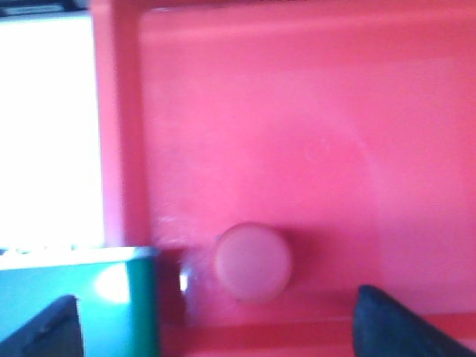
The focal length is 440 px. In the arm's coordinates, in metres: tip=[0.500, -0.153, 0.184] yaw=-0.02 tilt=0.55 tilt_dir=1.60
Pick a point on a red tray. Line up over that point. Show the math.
Red tray: at (335, 123)
Where the gripper would land: (231, 304)
Offset right in the picture ~ 0.071 m
Offset up in the picture ~ 0.115 m
Picture right, in the arm's axes = (cos(yaw), sin(yaw)) = (cos(-0.02), sin(-0.02)) = (1.000, -0.020)
Picture up, in the arm's axes = (-sin(yaw), cos(yaw)) = (0.020, 1.000)
Move = offset right * picture right + offset up * picture up = 0.071 * (1.000, -0.020) + 0.115 * (0.020, 1.000) = (0.073, 0.114) m
Target = tip + move = (0.500, -0.153) + (0.073, 0.114) = (0.573, -0.039) m
Length of the move = sqrt(0.073**2 + 0.114**2) = 0.135 m
Lined up to begin with (within 0.02 m)? 0.135 >= 0.02, so no
